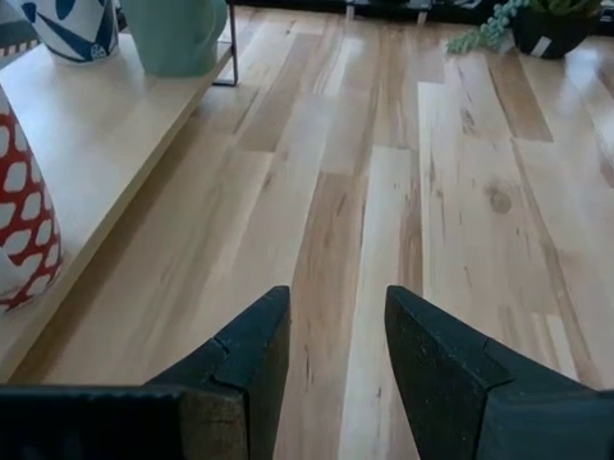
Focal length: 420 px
**Would the horizontal pixel coordinate of the centre be smaller than that of the patterned mug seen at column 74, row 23?**
no

**Could a small leftward step, from the camera's view, help line the gripper up with the patterned mug?**
yes

